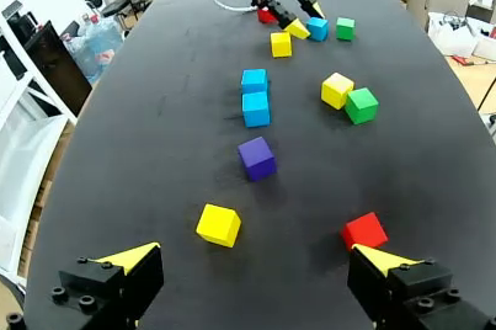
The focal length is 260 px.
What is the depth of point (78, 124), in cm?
38.9
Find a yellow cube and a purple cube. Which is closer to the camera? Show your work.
Yellow cube: at (219, 224), depth ≈ 23.0 cm
Purple cube: at (257, 156), depth ≈ 26.6 cm
Compare the depths: 23.0 < 26.6
Answer: yellow cube
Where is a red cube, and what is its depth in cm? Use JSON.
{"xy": [363, 230], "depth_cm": 20.8}
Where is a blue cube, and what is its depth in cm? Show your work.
Position in the image: (255, 101)
Edge pixels: (254, 92), (257, 125)
Apparent size = √((257 - 254)² + (125 - 92)²) = 33 px
True size ≈ 4.1 cm
Distance = focal length · true size / apparent size = 260 · 4.1 / 33 = 32.3 cm
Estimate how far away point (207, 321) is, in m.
0.204
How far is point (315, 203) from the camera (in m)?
0.259
